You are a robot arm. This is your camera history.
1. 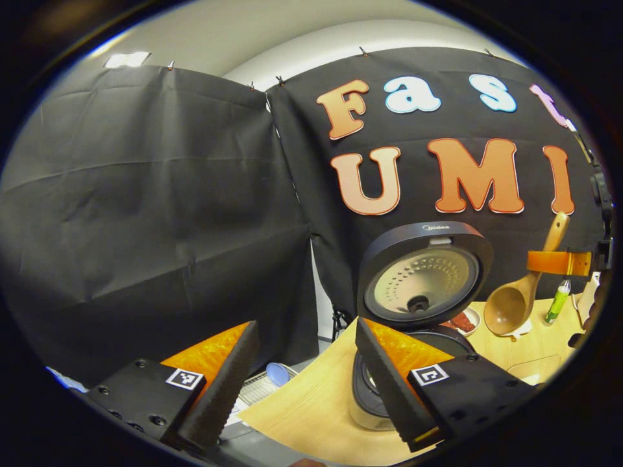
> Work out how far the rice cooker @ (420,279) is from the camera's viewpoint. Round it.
31 cm
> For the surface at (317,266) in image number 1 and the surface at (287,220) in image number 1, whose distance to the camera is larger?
the surface at (317,266) in image number 1
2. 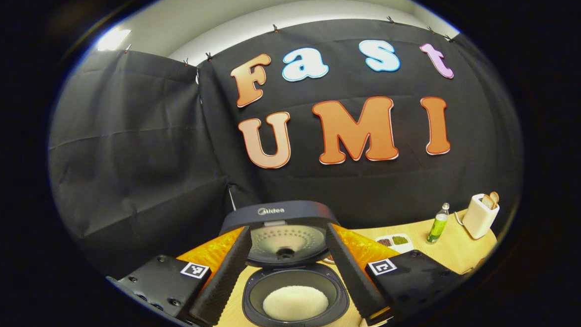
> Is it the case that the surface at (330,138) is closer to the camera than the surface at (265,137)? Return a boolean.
true
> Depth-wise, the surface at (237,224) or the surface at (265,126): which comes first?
the surface at (237,224)
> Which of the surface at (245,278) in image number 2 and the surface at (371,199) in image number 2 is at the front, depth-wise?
the surface at (245,278) in image number 2
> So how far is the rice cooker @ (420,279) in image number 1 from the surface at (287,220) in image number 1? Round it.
82 cm
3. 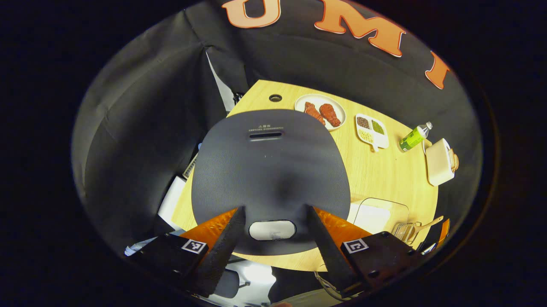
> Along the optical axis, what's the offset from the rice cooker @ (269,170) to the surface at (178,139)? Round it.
58 cm
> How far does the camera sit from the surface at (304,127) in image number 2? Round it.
74 cm
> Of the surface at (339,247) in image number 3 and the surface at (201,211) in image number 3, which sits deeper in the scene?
the surface at (201,211) in image number 3
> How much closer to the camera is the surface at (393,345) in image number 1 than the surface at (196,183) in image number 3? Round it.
8 cm
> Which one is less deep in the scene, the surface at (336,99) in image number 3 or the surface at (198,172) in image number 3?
the surface at (198,172) in image number 3
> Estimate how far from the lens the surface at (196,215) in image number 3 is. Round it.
16 cm
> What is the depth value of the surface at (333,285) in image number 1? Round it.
127 cm
